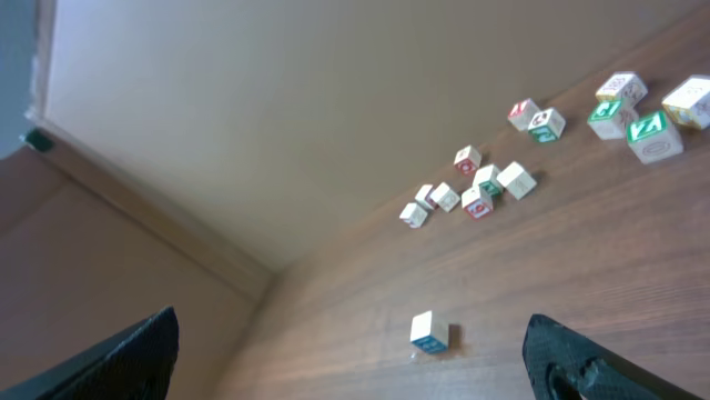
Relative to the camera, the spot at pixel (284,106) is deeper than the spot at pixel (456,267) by 9.3 in.
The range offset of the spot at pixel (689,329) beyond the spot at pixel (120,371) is 6.4 in.
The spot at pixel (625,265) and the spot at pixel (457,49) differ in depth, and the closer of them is the spot at pixel (625,265).
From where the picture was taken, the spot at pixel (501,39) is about 20.0 in away.
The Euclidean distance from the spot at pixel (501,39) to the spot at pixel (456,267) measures 12.9 in.
